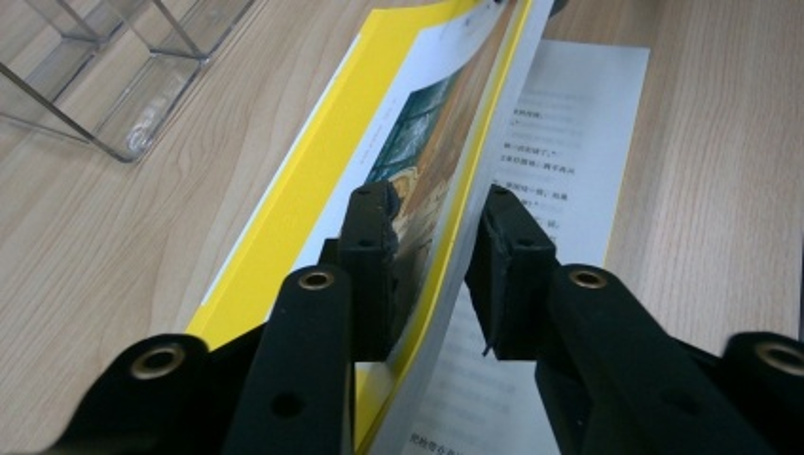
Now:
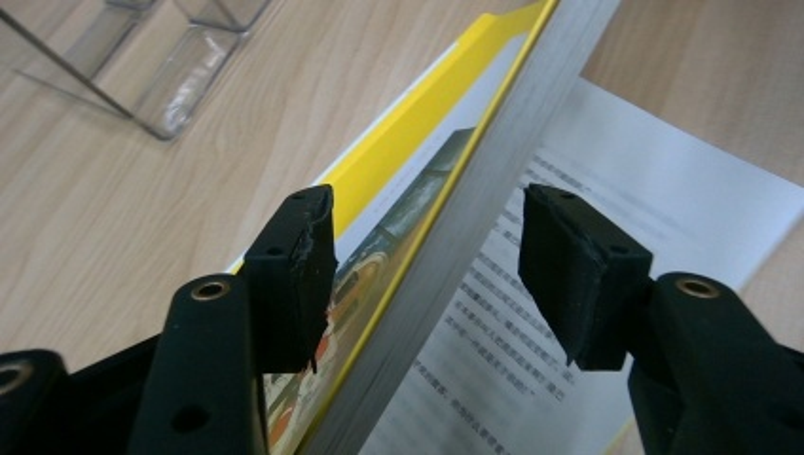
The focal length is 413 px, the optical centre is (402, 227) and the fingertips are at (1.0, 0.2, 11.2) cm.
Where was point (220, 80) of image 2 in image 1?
[182, 105]
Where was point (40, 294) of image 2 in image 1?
out of view
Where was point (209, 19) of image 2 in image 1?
[171, 48]
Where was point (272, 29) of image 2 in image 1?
[233, 55]
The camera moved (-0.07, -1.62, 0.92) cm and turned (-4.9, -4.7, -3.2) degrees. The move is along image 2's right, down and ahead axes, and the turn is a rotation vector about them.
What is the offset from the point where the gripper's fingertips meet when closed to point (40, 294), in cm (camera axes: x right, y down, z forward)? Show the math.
In image 1: out of view, so can't triangulate
Estimated depth ~ 21.4 cm
Right of the camera = (x - centre x) * depth / focal length = (40 - 402) * 21.4 / 413 = -18.8 cm
Down from the camera = (y - centre y) * depth / focal length = (294 - 227) * 21.4 / 413 = 3.5 cm
From the fingertips = (right, down, depth) - fingertips = (-18.8, 3.5, 21.4) - (1.0, 0.2, 11.2) = (-19.8, 3.3, 10.2) cm
Between the fingers? no
